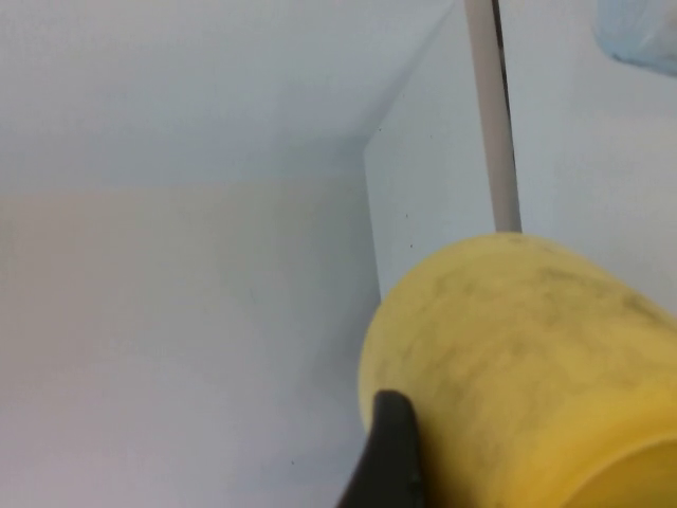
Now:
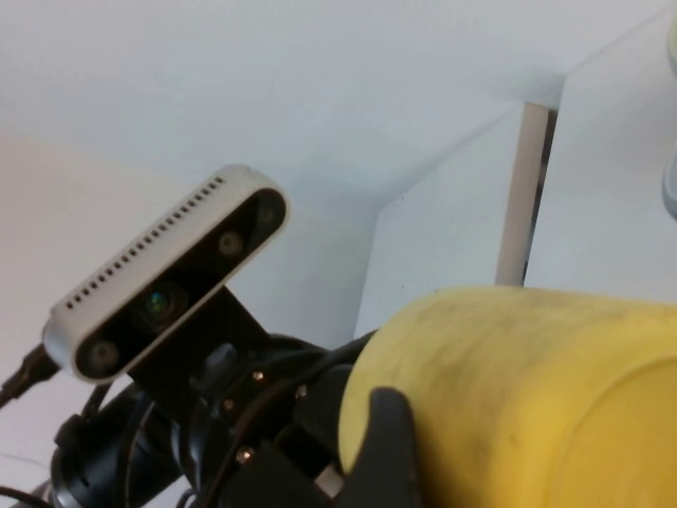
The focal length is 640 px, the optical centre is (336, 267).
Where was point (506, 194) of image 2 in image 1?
[473, 91]
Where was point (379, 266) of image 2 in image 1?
[380, 203]
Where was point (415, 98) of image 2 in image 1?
[355, 27]
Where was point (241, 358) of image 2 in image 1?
moved
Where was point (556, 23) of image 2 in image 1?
out of view
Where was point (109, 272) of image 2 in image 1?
moved
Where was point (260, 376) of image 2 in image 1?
moved
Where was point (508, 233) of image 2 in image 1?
[488, 129]
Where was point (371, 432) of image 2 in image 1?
on the gripper
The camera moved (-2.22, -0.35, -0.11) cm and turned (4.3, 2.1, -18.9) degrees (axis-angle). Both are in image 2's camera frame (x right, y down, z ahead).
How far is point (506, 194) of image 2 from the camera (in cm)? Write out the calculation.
Same point in image 1: (473, 91)
Lens distortion: small
Corrected for the turn = (473, 91) rotated by (-4.3, -2.1, 18.9) degrees = (488, 191)
Shift in x = 488 − 506 = -18 px
Pixels from centre = 488 − 336 = 152 px
Depth = (focal length × move right − pixels from centre × move ahead) / shift = (640 × (-2.22) − 152 × (-0.11)) / (-18) = (-1420.8 − (-16.72)) / (-18) = -1404.08 / (-18) = 78.0 cm
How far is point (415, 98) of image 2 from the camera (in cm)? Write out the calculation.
Same point in image 1: (355, 27)
Lens distortion: small
Corrected for the turn = (355, 27) rotated by (-4.3, -2.1, 18.9) degrees = (399, 95)
Shift in x = 399 − 415 = -16 px
Pixels from centre = 399 − 336 = 63 px
Depth = (focal length × move right − pixels from centre × move ahead) / shift = (640 × (-2.22) − 63 × (-0.11)) / (-16) = (-1420.8 − (-6.93)) / (-16) = -1413.87 / (-16) = 88.4 cm
